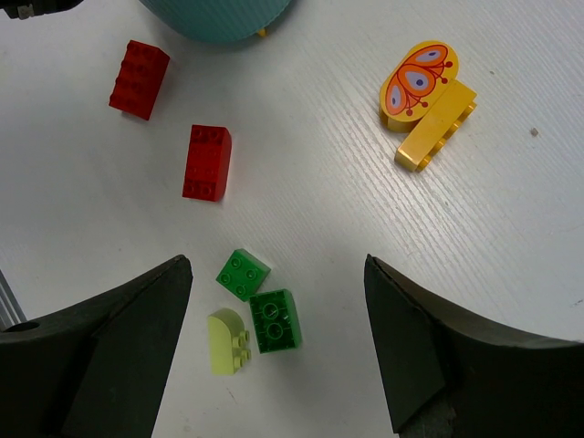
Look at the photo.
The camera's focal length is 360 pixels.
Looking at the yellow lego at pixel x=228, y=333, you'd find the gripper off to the right in this shot.
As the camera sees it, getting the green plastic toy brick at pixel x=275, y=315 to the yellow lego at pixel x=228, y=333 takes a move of 3.7 centimeters to the left, 1.4 centimeters down and 0.4 centimeters back.
